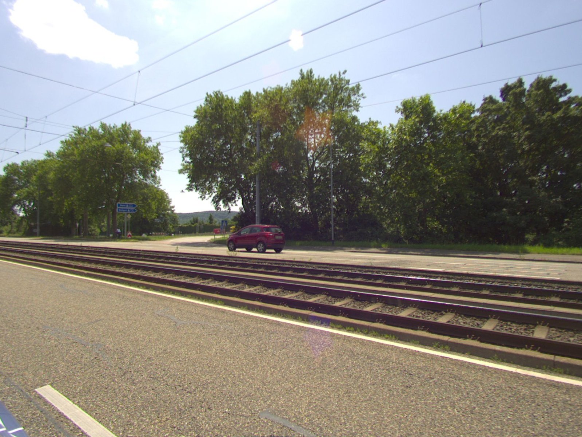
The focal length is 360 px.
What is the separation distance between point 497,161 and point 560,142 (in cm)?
403

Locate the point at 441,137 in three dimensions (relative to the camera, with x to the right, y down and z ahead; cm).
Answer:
(1146, -604, 2827)

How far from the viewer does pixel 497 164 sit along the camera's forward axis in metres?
29.9

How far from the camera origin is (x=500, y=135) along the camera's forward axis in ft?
82.0

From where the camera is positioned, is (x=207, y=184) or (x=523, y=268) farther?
(x=207, y=184)

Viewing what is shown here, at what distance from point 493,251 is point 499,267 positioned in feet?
28.4

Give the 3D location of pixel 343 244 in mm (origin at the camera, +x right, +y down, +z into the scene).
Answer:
(4136, 2024, 29072)

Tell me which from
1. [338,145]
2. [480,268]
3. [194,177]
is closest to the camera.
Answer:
[480,268]

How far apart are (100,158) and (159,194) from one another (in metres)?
12.3

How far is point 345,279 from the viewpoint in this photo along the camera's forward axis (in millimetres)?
11269

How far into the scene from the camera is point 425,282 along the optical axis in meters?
10.0

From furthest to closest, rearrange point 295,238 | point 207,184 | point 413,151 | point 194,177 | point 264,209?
point 207,184, point 194,177, point 264,209, point 413,151, point 295,238

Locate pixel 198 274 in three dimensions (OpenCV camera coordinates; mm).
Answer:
(-3101, 1816, 11960)

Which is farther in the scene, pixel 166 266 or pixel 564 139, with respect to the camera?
pixel 564 139

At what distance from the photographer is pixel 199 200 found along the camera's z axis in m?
49.5

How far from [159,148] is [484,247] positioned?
48.7 meters

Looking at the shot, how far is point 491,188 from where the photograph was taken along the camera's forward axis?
3020cm

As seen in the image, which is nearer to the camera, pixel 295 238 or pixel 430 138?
pixel 295 238

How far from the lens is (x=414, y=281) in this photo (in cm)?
1037

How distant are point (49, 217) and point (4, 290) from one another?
80.2m

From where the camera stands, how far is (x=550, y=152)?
26.2 m

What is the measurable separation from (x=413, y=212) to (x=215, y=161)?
22.4m

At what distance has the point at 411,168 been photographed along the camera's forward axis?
2531 cm
